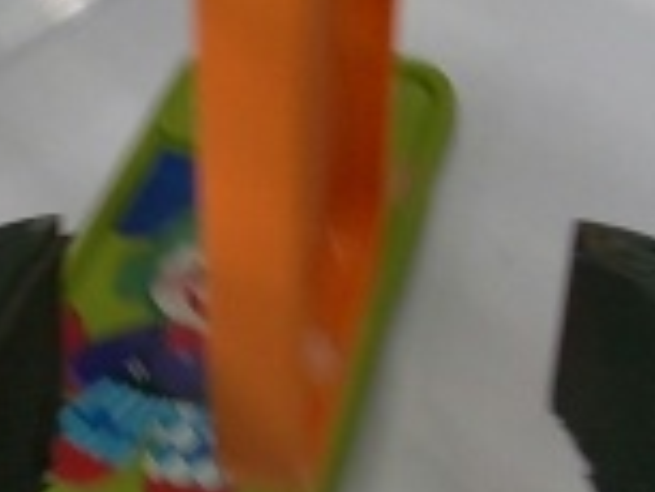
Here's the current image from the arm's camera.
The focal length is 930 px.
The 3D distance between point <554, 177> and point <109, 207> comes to 10.6 centimetres.
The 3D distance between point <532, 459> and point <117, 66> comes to 16.4 centimetres.
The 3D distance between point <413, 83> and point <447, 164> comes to 2.2 centimetres.
